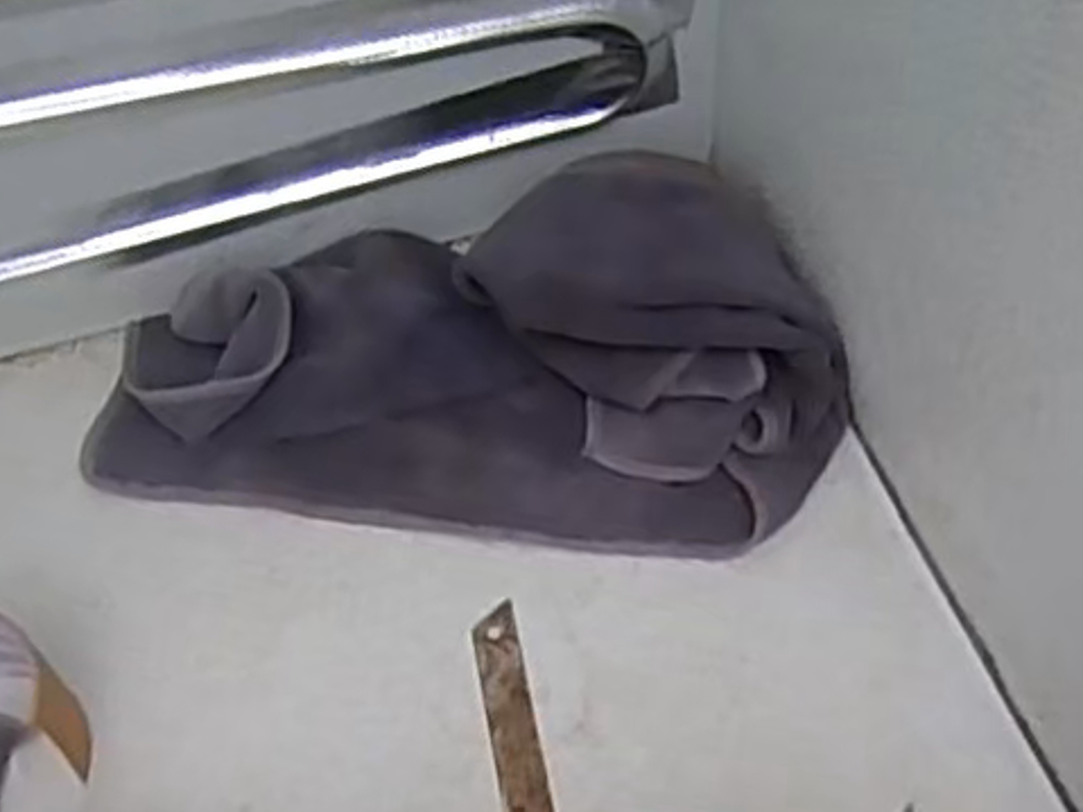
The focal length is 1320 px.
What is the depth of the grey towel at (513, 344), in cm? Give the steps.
Edges: (128, 330), (851, 412)
Physical span ≈ 30.6 cm
Span in the image = √((851 - 128)² + (412 - 330)²) = 728 px
Distance = focal length × physical span / span in the image = 1320 × 30.6 / 728 = 55.5 cm
